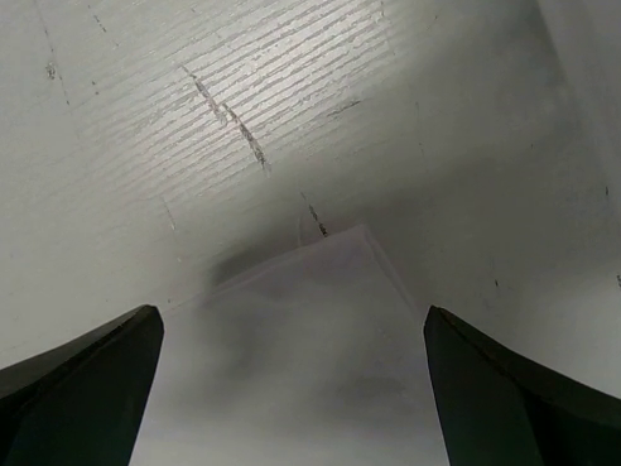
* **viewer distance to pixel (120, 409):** 11.8 cm
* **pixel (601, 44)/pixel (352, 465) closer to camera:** Pixel (601, 44)
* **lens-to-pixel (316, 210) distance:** 16.5 cm
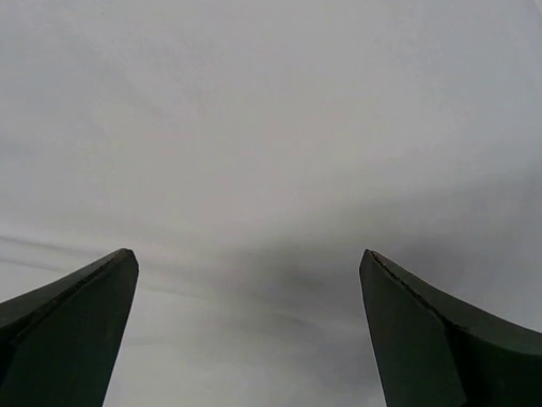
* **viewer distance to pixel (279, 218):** 23.4 cm
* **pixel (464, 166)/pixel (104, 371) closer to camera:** Pixel (104, 371)
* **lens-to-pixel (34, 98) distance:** 25.4 cm
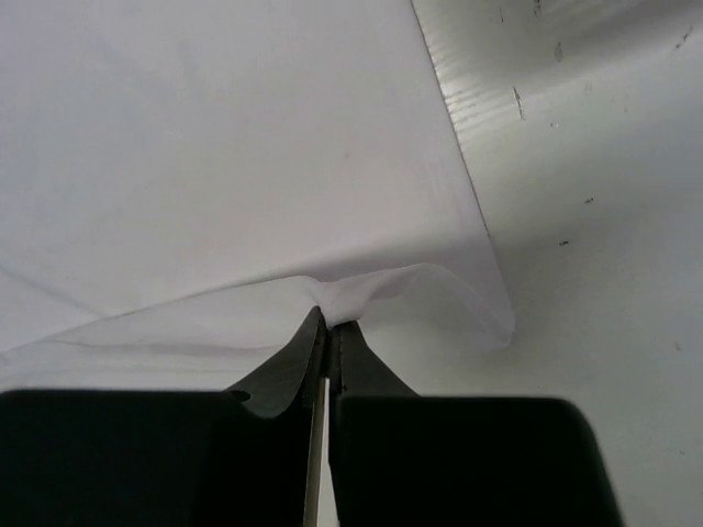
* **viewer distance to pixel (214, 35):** 22.4 cm
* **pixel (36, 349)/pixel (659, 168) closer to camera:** Pixel (659, 168)
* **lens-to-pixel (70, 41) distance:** 24.7 cm
